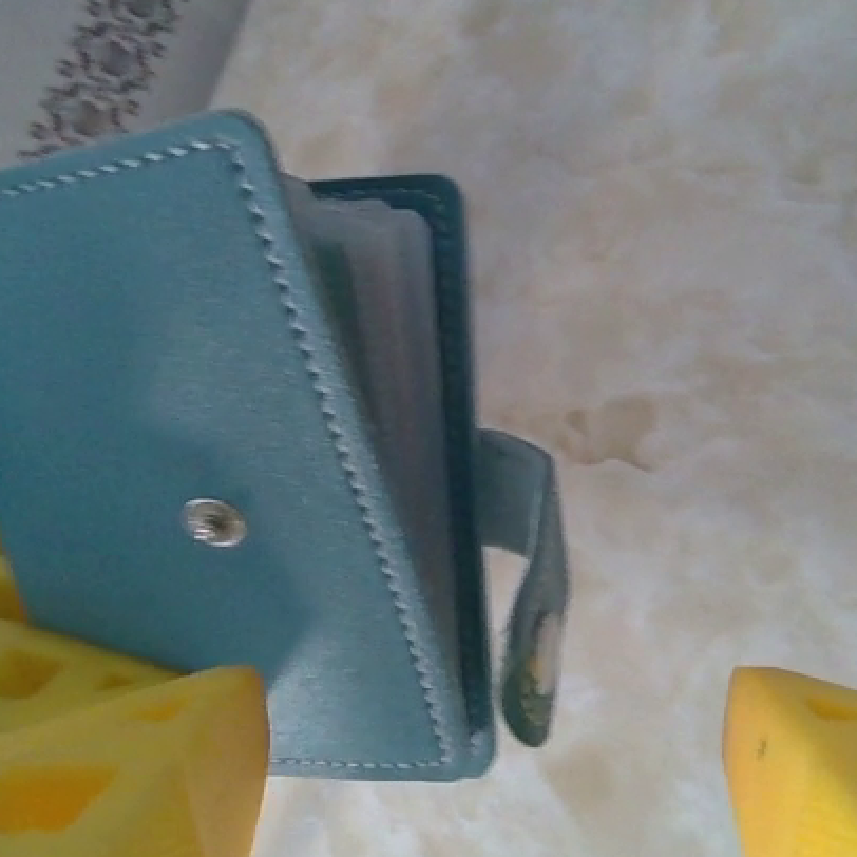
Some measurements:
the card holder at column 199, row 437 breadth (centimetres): 7.8
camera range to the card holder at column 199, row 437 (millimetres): 112
